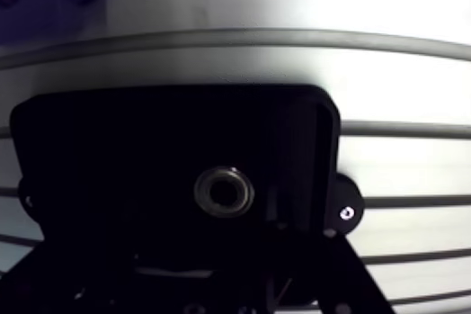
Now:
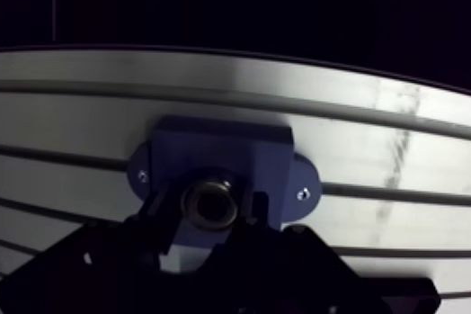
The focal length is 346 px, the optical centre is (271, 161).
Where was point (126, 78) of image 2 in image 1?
out of view
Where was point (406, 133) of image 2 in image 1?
out of view
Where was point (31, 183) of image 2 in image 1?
out of view
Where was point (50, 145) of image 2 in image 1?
out of view
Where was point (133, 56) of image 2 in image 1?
out of view
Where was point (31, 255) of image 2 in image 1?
out of view
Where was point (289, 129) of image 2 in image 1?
out of view
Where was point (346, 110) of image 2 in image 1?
out of view
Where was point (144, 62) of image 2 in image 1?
out of view
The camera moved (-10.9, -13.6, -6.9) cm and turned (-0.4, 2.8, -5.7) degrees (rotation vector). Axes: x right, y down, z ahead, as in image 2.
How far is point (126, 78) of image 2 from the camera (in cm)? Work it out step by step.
In image 1: out of view, so can't triangulate
Depth by eye ≈ 18.2 cm
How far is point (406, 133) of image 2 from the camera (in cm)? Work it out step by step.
In image 1: out of view, so can't triangulate
Depth by eye ≈ 19.6 cm
